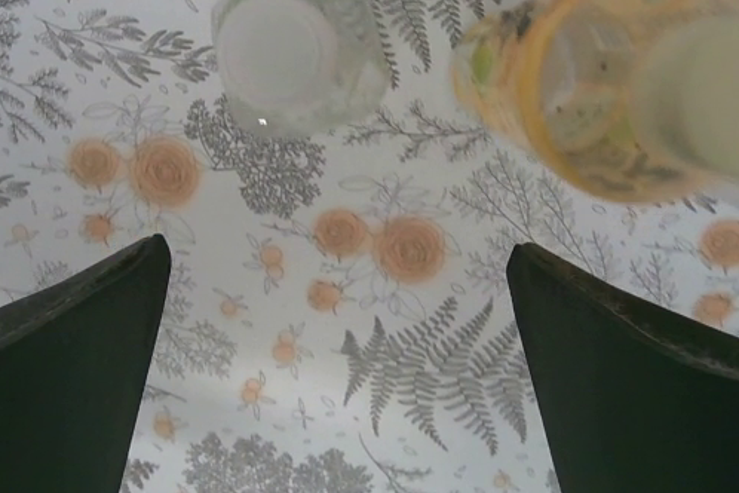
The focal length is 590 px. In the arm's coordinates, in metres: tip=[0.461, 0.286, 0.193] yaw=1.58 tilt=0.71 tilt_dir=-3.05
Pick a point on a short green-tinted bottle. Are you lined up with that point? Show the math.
Short green-tinted bottle: at (297, 52)
Going straight down, the gripper lands at: (366, 158)
Offset right in the image ~ -0.013 m
Offset up in the image ~ 0.051 m
Image right, in the arm's axes = (cos(yaw), sin(yaw)) = (cos(1.58), sin(1.58)) = (-0.009, 1.000)
Image up, in the arm's axes = (-sin(yaw), cos(yaw)) = (-1.000, -0.009)
Move = offset right * image right + offset up * image up = -0.013 * (-0.009, 1.000) + 0.051 * (-1.000, -0.009) = (-0.051, -0.013) m
Goal = tip + move = (0.461, 0.286) + (-0.051, -0.013) = (0.410, 0.273) m
Distance to move = sqrt((-0.051)**2 + (-0.013)**2) = 0.053 m
Lined up (within 0.02 m)? 0.053 >= 0.02, so no
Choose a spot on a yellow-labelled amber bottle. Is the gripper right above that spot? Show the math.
Yellow-labelled amber bottle: at (579, 89)
Going straight down, the gripper lands at: (366, 158)
Offset right in the image ~ 0.057 m
Offset up in the image ~ 0.041 m
Image right, in the arm's axes = (cos(yaw), sin(yaw)) = (cos(1.58), sin(1.58)) = (-0.009, 1.000)
Image up, in the arm's axes = (-sin(yaw), cos(yaw)) = (-1.000, -0.009)
Move = offset right * image right + offset up * image up = 0.057 * (-0.009, 1.000) + 0.041 * (-1.000, -0.009) = (-0.042, 0.057) m
Goal = tip + move = (0.461, 0.286) + (-0.042, 0.057) = (0.419, 0.343) m
Distance to move = sqrt((-0.042)**2 + 0.057**2) = 0.071 m
Lined up (within 0.02 m)? 0.071 >= 0.02, so no
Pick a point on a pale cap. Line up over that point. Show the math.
Pale cap: at (735, 91)
Going straight down, the gripper lands at: (366, 158)
Offset right in the image ~ 0.075 m
Offset up in the image ~ 0.041 m
Image right, in the arm's axes = (cos(yaw), sin(yaw)) = (cos(1.58), sin(1.58)) = (-0.009, 1.000)
Image up, in the arm's axes = (-sin(yaw), cos(yaw)) = (-1.000, -0.009)
Move = offset right * image right + offset up * image up = 0.075 * (-0.009, 1.000) + 0.041 * (-1.000, -0.009) = (-0.042, 0.075) m
Goal = tip + move = (0.461, 0.286) + (-0.042, 0.075) = (0.419, 0.361) m
Distance to move = sqrt((-0.042)**2 + 0.075**2) = 0.086 m
Already lined up (within 0.02 m)? 0.086 >= 0.02, so no
